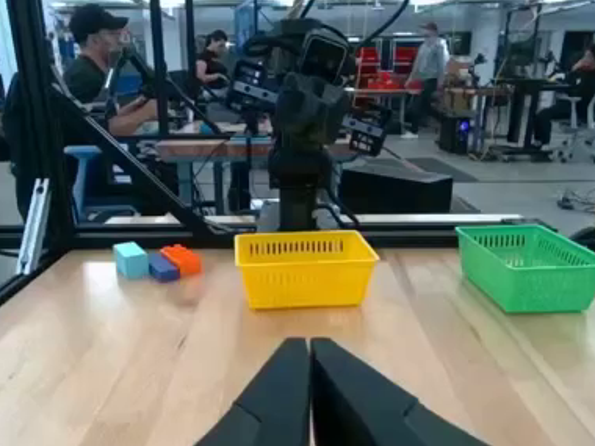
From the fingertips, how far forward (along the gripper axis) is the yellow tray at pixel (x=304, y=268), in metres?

approx. 0.41 m

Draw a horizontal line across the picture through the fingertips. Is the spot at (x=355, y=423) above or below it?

below

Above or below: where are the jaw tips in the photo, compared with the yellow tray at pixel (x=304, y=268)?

below

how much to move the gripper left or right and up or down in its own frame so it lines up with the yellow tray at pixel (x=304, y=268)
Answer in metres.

right by 0.03 m, then down by 0.12 m

